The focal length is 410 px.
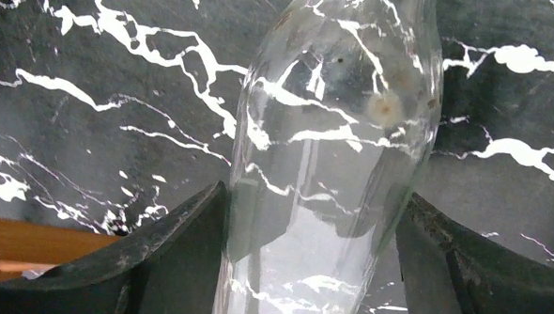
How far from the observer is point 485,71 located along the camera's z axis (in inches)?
5.03

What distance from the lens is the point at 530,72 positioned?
0.12m

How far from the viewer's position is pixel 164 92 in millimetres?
187

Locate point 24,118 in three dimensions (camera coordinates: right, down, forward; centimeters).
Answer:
(-13.8, -2.1, 23.6)

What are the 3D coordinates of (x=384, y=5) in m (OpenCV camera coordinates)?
(0.030, -0.042, 0.109)

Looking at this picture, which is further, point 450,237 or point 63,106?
point 63,106

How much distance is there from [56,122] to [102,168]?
3.4 cm

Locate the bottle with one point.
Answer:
(330, 143)

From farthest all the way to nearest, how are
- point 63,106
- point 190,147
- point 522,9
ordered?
point 63,106
point 190,147
point 522,9

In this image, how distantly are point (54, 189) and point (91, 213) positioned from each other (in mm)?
27

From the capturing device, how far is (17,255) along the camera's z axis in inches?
7.97

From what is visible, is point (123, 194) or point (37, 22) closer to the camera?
point (37, 22)

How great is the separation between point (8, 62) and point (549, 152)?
9.86 inches

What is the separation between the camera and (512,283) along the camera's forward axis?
0.06 metres

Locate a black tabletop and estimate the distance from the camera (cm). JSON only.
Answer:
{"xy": [67, 40], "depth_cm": 19.4}

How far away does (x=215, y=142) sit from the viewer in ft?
0.62

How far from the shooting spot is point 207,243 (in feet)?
0.41

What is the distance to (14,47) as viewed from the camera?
0.21 meters

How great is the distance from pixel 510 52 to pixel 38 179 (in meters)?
0.27
